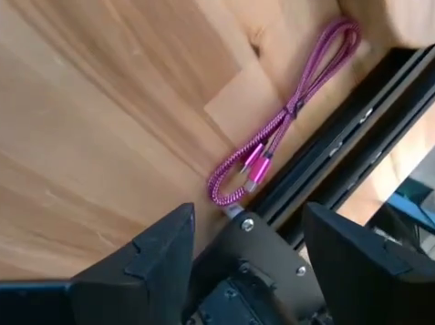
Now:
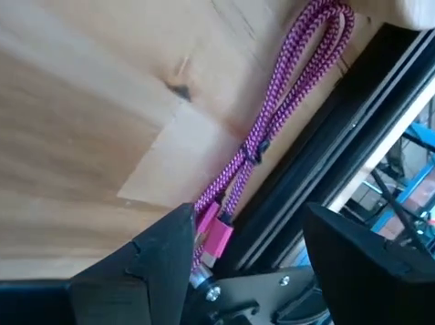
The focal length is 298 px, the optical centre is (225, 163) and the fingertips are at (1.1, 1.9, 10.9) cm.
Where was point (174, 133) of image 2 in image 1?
[245, 78]
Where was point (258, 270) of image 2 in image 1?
[282, 235]
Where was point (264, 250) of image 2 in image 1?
[287, 217]
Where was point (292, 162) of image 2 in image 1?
[317, 139]
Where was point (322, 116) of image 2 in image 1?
[340, 110]
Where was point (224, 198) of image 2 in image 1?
[267, 144]
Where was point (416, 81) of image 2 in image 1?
[414, 101]
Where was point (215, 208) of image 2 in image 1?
[261, 146]
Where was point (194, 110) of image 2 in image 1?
[260, 67]
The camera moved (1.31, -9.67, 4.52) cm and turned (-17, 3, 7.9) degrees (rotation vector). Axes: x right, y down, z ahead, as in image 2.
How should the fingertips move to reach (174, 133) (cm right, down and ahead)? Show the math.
Same point in image 1: (245, 78)
Lens distortion: small
With the camera's turn undone = (245, 78) rotated by (17, -3, -7.9) degrees = (211, -31)
Shift in y = -31 - 133 = -164 px
Pixels from centre = -31 - 163 = -194 px
Depth = (focal length · move down - pixels from centre · move ahead) / shift = (298 · (-9.67) - (-194) · 4.52) / (-164) = (-2881.66 - (-876.88)) / (-164) = -2004.78 / (-164) = 12.2 cm
Right of the camera = (x - centre x) · depth / focal length = (174 - 225) · 12.2 / 298 = -2.1 cm
Down from the camera = (y - centre y) · depth / focal length = (133 - 163) · 12.2 / 298 = -1.2 cm
Offset = (right, down, depth) - fingertips = (-2.1, -1.2, 12.2) - (1.1, 1.9, 10.9) = (-3.2, -3.1, 1.3) cm
If I closed now, would that point be between the fingertips? no
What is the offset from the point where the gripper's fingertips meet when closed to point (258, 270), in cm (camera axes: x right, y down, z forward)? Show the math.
Same point in image 1: (282, 235)
Lens distortion: small
With the camera's turn undone = (282, 235) rotated by (17, -3, -7.9) degrees = (268, 138)
Shift in y = 138 - 270 = -132 px
Pixels from centre = 138 - 163 = -25 px
Depth = (focal length · move down - pixels from centre · move ahead) / shift = (298 · (-9.67) - (-25) · 4.52) / (-132) = (-2881.66 - (-113)) / (-132) = -2768.66 / (-132) = 21.0 cm
Right of the camera ≈ 2.4 cm
Down from the camera ≈ 7.7 cm
Offset = (right, down, depth) - fingertips = (2.4, 7.7, 21.0) - (1.1, 1.9, 10.9) = (1.3, 5.8, 10.1) cm
If I closed now, would that point be between the fingertips? no
